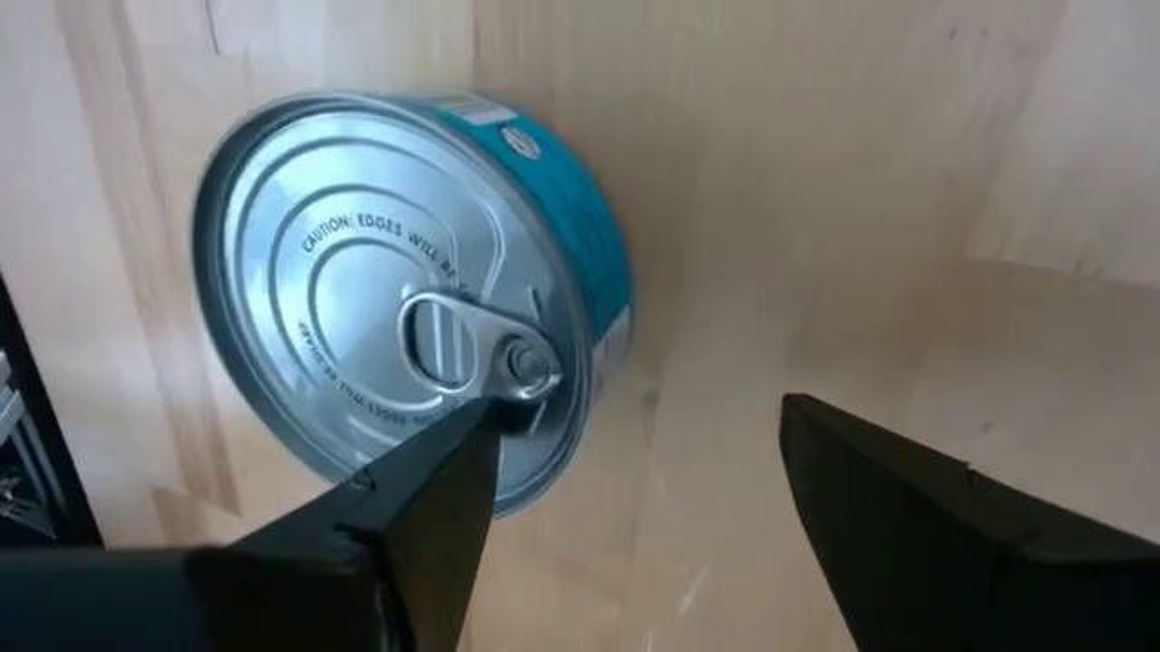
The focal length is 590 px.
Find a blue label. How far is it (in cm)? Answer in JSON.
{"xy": [526, 147], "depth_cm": 10.0}
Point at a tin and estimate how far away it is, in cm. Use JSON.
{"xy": [412, 270], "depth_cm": 10.2}
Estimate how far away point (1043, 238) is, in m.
0.094
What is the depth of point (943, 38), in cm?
8.8
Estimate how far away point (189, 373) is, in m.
0.183
